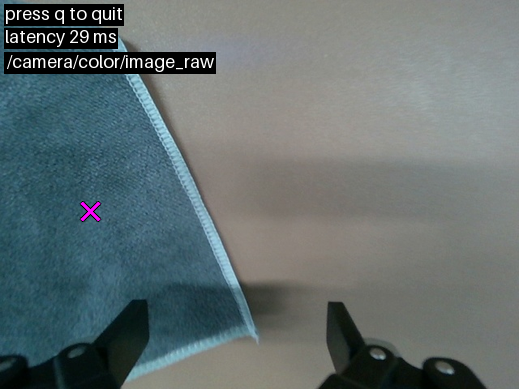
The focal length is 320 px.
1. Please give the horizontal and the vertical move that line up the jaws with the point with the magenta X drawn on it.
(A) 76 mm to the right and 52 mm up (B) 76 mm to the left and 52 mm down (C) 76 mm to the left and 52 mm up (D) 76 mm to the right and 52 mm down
(C)
